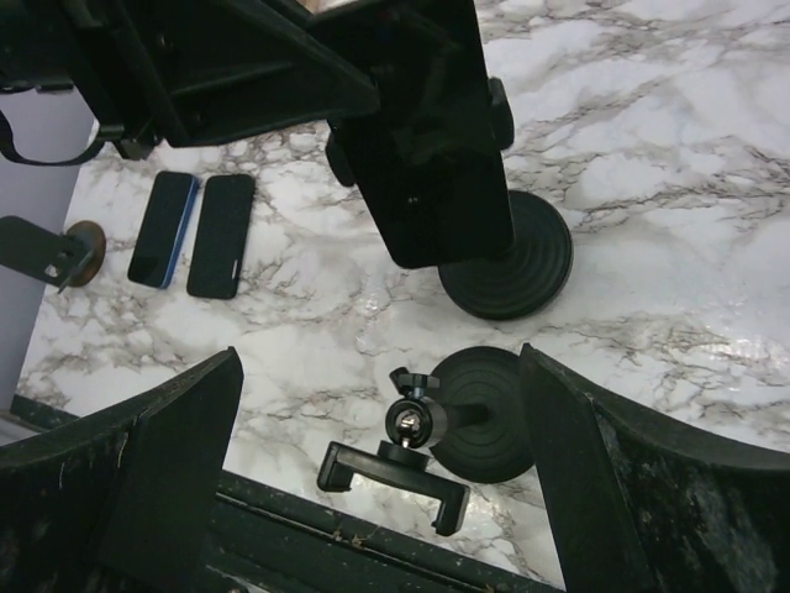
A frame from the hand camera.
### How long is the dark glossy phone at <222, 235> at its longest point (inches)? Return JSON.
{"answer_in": 5.8}

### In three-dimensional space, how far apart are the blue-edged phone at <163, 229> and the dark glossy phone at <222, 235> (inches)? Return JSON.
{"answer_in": 3.7}

